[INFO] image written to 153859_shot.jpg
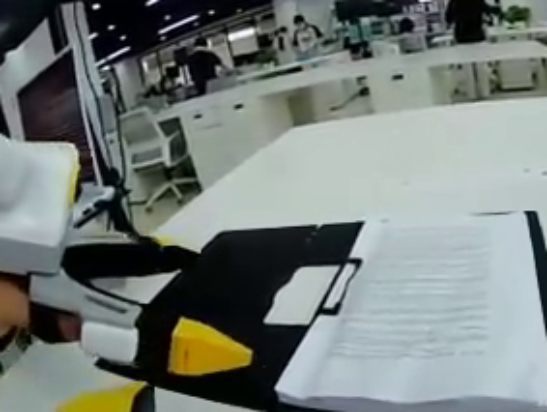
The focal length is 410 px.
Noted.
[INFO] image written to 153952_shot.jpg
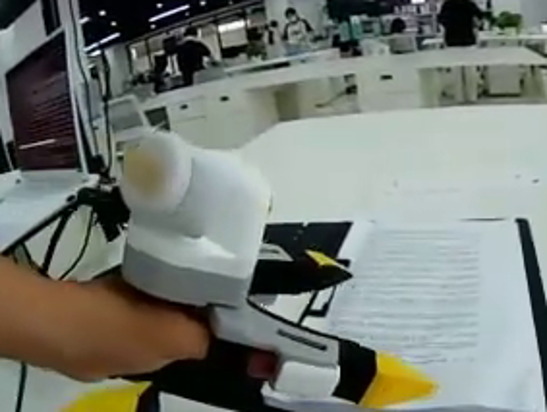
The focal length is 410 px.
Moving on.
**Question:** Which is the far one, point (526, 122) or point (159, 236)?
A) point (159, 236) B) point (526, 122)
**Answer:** B

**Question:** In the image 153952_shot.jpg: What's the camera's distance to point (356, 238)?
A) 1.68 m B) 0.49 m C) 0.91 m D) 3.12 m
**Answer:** B

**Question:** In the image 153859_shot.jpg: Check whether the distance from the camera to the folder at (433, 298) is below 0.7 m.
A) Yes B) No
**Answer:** A

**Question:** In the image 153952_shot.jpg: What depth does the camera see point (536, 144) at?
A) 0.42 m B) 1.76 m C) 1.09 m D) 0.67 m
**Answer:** D

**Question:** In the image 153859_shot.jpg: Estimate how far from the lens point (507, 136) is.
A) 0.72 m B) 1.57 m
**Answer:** A

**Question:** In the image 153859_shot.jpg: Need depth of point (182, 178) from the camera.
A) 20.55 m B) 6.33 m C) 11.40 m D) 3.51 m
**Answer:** D

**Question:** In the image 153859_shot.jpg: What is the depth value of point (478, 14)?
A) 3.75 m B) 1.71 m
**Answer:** A

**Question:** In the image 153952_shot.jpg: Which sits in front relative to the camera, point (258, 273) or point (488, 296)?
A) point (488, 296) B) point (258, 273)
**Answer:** B

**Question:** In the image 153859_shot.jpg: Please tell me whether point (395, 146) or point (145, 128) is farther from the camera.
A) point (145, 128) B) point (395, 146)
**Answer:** A

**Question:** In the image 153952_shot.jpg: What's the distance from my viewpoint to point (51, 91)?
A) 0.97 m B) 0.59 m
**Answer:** B

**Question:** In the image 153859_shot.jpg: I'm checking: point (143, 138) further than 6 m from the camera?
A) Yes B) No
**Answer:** B

